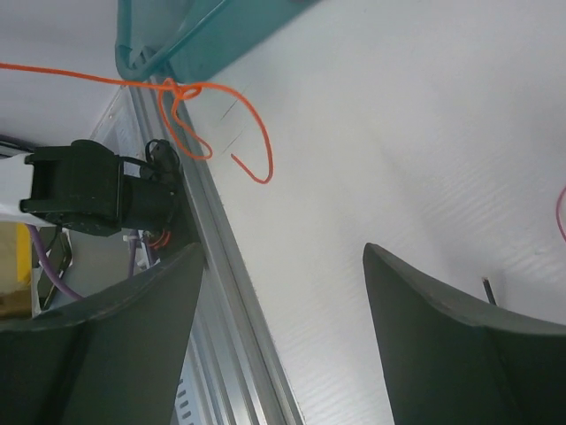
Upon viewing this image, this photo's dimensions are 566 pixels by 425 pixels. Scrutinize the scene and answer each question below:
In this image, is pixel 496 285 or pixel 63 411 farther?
pixel 496 285

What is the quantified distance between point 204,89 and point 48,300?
52.7 centimetres

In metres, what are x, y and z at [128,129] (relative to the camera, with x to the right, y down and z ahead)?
(-0.252, -0.141, 0.556)

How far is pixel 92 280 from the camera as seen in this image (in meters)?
0.57

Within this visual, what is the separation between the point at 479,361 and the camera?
0.06 m

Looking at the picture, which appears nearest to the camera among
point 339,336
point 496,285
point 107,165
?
point 496,285

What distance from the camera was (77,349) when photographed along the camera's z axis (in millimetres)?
61

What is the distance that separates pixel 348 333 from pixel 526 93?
0.20 metres

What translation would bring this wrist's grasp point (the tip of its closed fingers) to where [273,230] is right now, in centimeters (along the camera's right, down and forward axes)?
(-0.8, -0.5, 17.8)

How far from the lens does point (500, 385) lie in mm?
58

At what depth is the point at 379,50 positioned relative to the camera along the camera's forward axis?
28.2 cm

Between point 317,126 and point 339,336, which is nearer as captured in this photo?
point 339,336

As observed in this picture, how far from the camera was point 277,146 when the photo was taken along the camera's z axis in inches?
13.43

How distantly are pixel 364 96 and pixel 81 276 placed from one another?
56.3 cm

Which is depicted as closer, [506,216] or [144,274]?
[144,274]

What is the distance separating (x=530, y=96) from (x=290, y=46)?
0.23 meters

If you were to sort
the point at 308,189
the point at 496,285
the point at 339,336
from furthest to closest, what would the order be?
the point at 308,189
the point at 339,336
the point at 496,285

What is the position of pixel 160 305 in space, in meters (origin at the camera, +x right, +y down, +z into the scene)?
(-0.036, 0.026, 0.101)

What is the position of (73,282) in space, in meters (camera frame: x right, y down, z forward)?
(-0.379, 0.119, 0.617)

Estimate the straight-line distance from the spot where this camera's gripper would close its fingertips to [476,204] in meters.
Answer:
0.14

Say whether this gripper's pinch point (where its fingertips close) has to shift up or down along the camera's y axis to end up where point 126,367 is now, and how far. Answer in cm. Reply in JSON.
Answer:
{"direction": "down", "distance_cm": 1.8}

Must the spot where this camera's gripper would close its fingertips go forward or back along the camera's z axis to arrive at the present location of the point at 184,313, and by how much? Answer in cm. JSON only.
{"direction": "back", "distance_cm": 2.5}

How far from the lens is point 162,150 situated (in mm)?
460

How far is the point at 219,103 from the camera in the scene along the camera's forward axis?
415mm

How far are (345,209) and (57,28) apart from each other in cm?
52.0

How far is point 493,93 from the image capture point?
222 mm

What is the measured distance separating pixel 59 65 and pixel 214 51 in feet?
1.11
